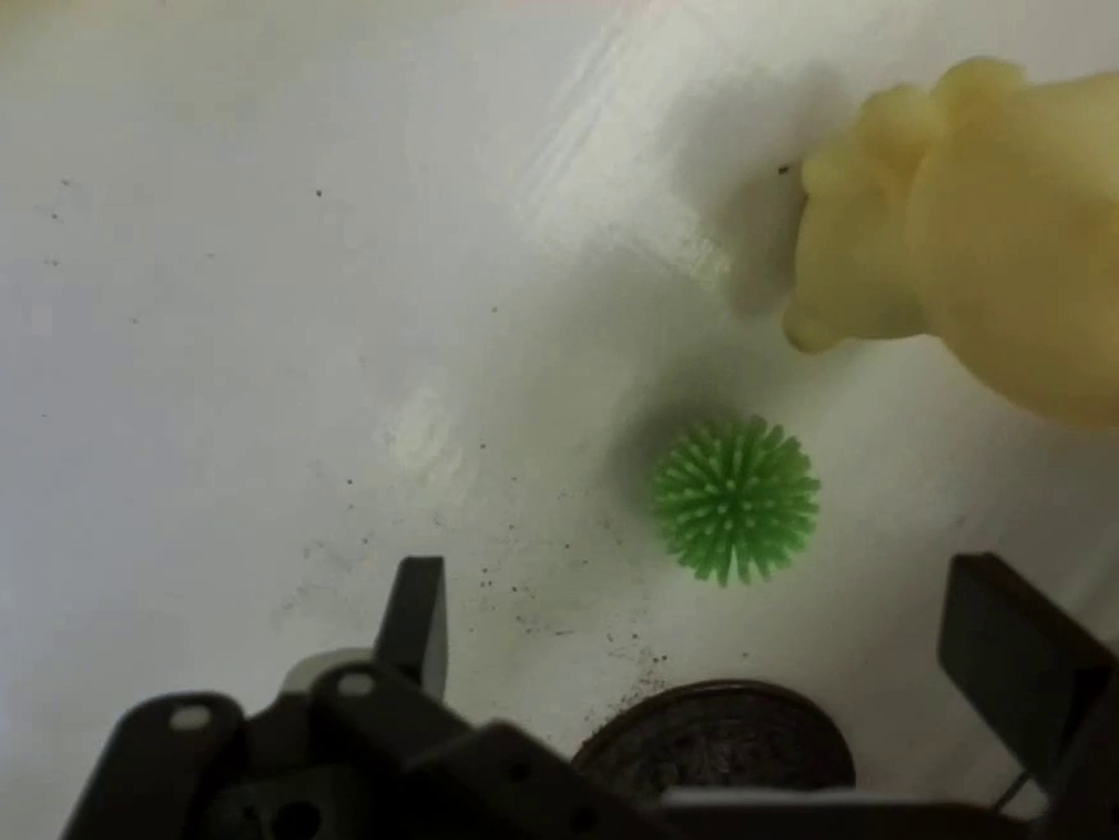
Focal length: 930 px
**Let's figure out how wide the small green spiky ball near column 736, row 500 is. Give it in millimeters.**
Roughly 38 mm.

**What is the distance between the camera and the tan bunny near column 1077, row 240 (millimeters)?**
It's 131 mm away.

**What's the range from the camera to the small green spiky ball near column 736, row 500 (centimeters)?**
21.0 cm or so.

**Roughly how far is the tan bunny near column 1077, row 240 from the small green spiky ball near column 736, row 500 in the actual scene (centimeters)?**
They're about 9.3 cm apart.

